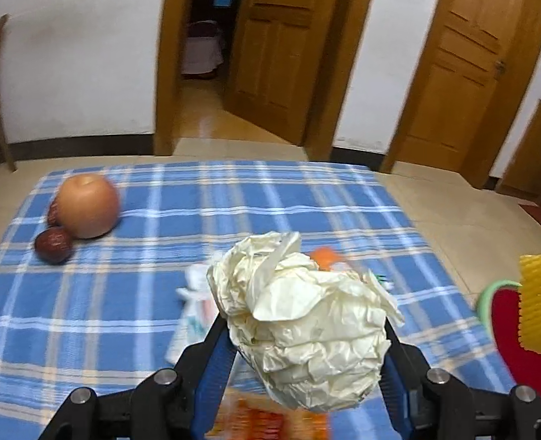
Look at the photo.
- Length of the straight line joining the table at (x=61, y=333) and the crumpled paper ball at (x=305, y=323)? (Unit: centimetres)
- 24.0 cm
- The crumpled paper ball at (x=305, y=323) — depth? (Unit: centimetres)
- 7.9 cm
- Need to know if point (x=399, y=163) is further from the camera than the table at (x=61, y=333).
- yes
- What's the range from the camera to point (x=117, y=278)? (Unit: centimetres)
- 26.3 cm
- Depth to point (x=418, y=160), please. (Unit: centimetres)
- 203.2 cm
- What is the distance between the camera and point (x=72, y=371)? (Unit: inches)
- 7.2 in
